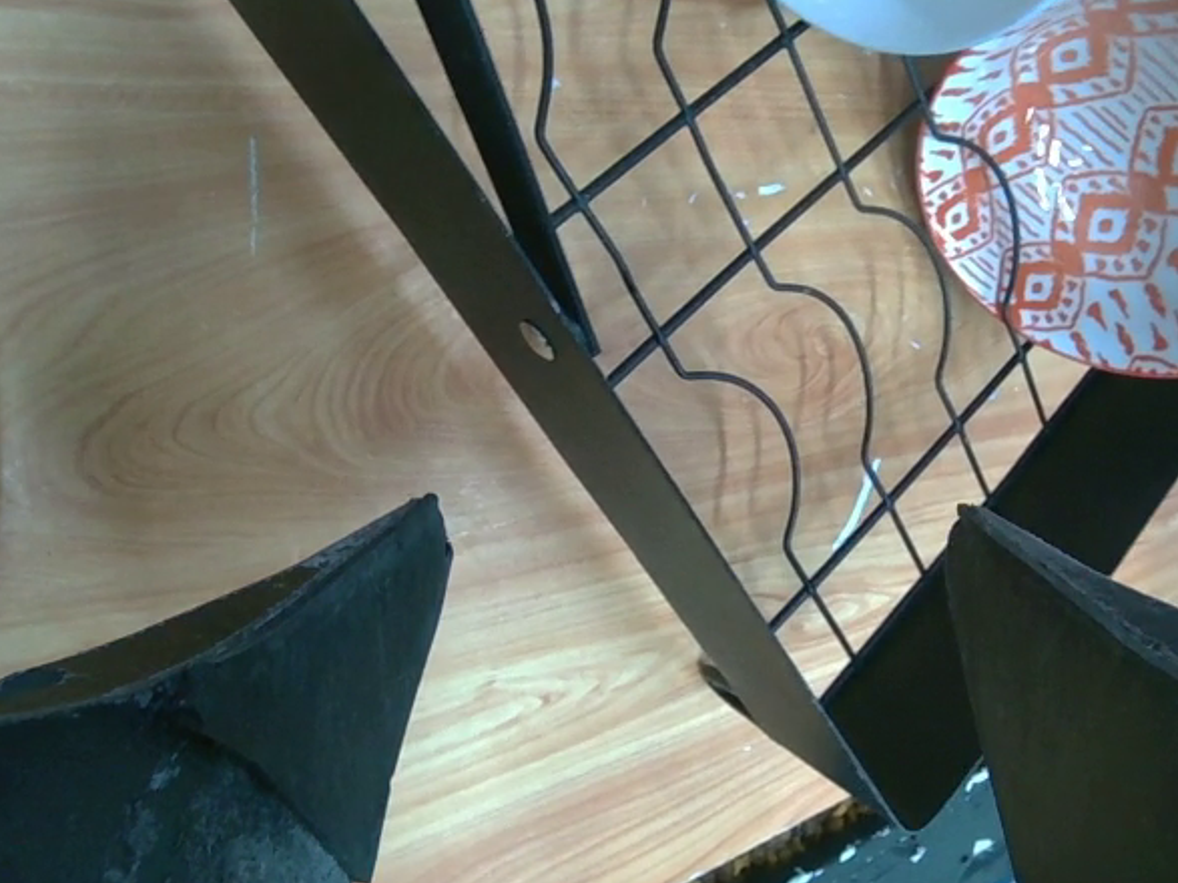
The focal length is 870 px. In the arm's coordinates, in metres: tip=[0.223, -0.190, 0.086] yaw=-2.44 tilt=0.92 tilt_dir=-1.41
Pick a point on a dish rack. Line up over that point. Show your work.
Dish rack: at (779, 392)
Spot straight below the gripper: (655, 505)
Offset right in the picture ≈ 0.082 m
Offset up in the picture ≈ 0.010 m
Picture right, in the arm's axes = (cos(yaw), sin(yaw)) = (cos(-2.44), sin(-2.44)) = (-0.764, -0.645)
Picture up, in the arm's axes = (-sin(yaw), cos(yaw)) = (0.645, -0.764)
Move = offset right × picture right + offset up × picture up = 0.082 × (-0.764, -0.645) + 0.010 × (0.645, -0.764) = (-0.056, -0.061) m
New position = tip + move = (0.223, -0.190) + (-0.056, -0.061) = (0.167, -0.251) m
Distance to move = √((-0.056)² + (-0.061)²) = 0.083 m
Lined up before moving (within 0.02 m)? 0.083 ≥ 0.02, so no
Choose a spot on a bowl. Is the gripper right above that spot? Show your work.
Bowl: at (1174, 119)
Spot straight below the gripper: (655, 505)
Offset right in the picture ≈ 0.164 m
Offset up in the picture ≈ 0.089 m
Picture right, in the arm's axes = (cos(yaw), sin(yaw)) = (cos(-2.44), sin(-2.44)) = (-0.764, -0.645)
Picture up, in the arm's axes = (-sin(yaw), cos(yaw)) = (0.645, -0.764)
Move = offset right × picture right + offset up × picture up = 0.164 × (-0.764, -0.645) + 0.089 × (0.645, -0.764) = (-0.068, -0.174) m
New position = tip + move = (0.223, -0.190) + (-0.068, -0.174) = (0.155, -0.364) m
Distance to move = √((-0.068)² + (-0.174)²) = 0.187 m
Lined up (within 0.02 m)? 0.187 ≥ 0.02, so no
